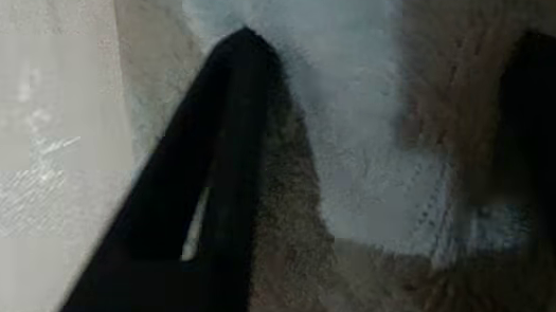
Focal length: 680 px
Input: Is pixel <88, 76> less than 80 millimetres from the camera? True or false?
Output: False
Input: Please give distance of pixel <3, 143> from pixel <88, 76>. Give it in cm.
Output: 2.8 centimetres
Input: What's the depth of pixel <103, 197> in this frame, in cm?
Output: 18.4 centimetres
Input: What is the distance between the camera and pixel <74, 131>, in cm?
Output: 18.2 centimetres
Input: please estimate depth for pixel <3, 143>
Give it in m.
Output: 0.184 metres
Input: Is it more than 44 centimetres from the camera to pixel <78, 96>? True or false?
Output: False
